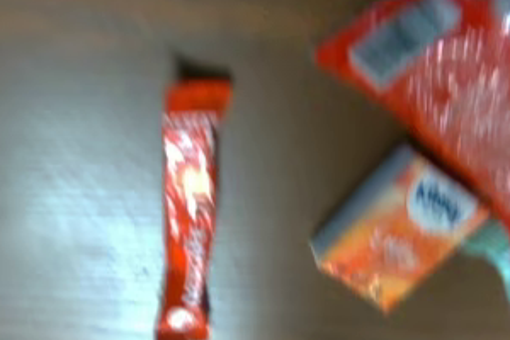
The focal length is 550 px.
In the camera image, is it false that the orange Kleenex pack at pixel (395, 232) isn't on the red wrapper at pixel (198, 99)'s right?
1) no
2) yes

2)

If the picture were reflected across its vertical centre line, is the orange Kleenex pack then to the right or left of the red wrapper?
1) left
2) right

1)

